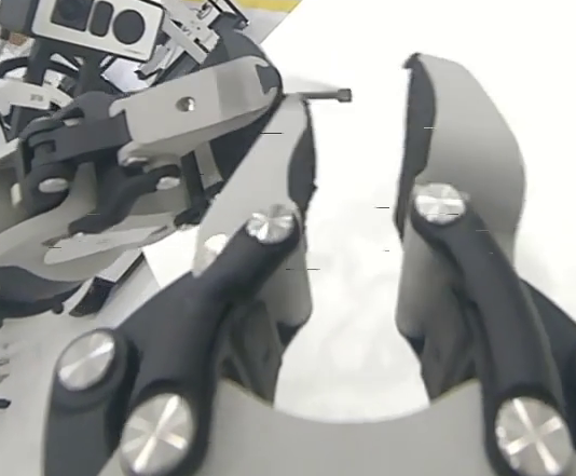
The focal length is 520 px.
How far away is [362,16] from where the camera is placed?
495mm

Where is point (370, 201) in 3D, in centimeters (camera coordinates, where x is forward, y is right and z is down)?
(35.8, 6.5, -3.0)

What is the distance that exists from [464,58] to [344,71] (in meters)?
0.137

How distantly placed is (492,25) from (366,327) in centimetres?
25.9

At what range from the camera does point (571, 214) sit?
25.1cm

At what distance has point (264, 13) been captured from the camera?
2244mm

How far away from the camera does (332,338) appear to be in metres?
0.324

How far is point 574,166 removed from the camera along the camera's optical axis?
0.261 m

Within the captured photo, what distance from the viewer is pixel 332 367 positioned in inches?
12.33

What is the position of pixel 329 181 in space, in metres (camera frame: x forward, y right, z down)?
(0.400, 0.039, -0.049)

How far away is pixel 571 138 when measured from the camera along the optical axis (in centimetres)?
26.9

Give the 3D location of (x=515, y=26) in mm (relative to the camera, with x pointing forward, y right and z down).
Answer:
(339, 184, -167)

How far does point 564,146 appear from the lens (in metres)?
0.270

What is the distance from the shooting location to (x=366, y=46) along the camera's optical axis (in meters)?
0.462
